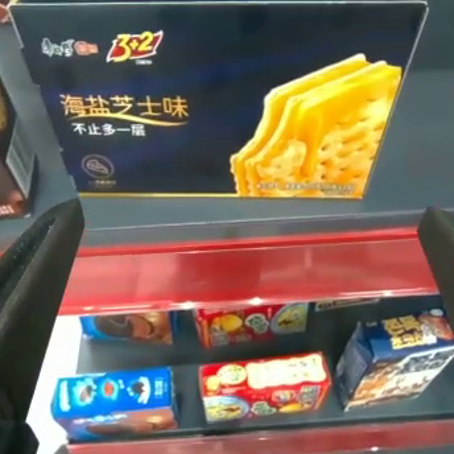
Whats the length of the dark blue cracker box at x=108, y=404
(in m) Roughly is fine. Tell me briefly.
The estimate for the length of the dark blue cracker box at x=108, y=404 is 0.14 meters.
What's the depth of the dark blue cracker box at x=108, y=404 in this frame (m)? Roughly is fine. Tell me briefly.
The dark blue cracker box at x=108, y=404 appears at a camera distance of 0.50 meters.
